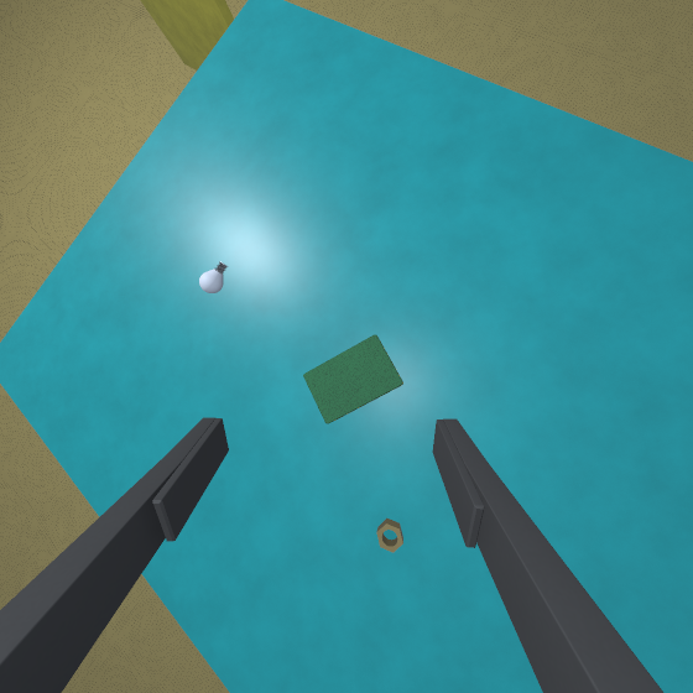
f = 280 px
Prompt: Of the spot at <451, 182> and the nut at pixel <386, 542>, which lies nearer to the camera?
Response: nut at pixel <386, 542>

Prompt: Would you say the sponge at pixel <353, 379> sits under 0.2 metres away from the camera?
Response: no

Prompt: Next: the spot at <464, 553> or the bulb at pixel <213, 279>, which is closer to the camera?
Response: spot at <464, 553>

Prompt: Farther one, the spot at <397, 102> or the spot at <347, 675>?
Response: spot at <397, 102>

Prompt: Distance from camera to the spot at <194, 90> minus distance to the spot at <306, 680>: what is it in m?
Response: 0.159

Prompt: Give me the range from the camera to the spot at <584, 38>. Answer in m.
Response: 1.005

